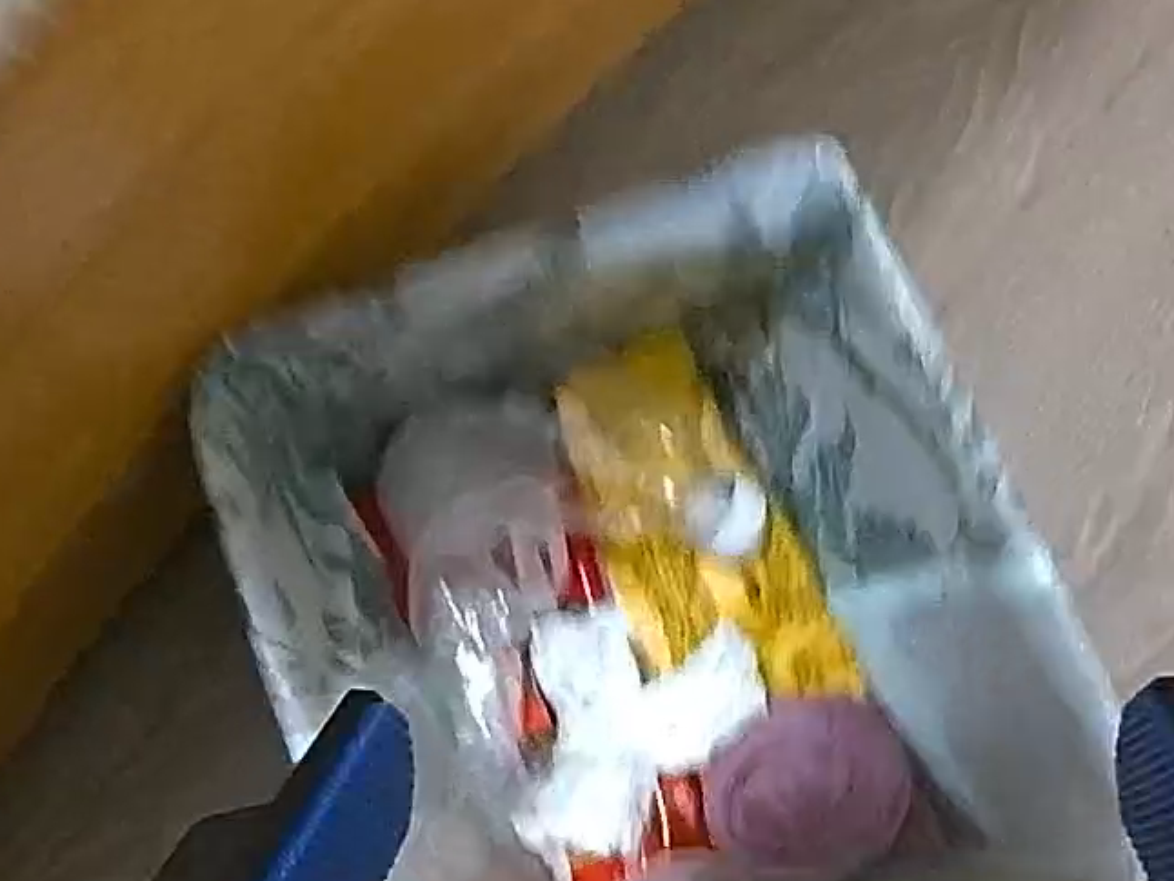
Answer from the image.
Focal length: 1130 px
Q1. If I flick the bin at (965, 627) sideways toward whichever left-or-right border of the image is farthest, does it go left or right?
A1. Left

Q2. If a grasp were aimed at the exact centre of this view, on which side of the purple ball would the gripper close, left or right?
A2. Left

